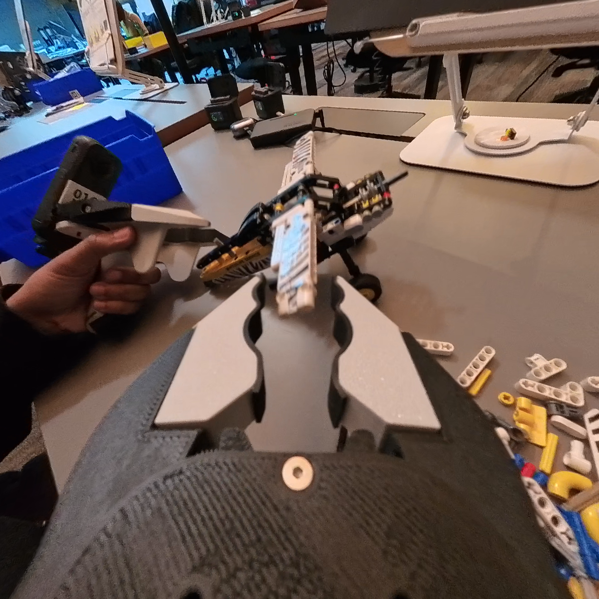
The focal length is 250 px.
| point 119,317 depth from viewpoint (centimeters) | 27.7 |
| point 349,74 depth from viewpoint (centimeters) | 308.0 |
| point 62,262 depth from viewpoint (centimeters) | 22.3 |
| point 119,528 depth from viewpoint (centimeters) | 4.3 |
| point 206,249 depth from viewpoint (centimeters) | 33.9 |
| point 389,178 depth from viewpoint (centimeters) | 36.0 |
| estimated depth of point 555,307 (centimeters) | 20.0 |
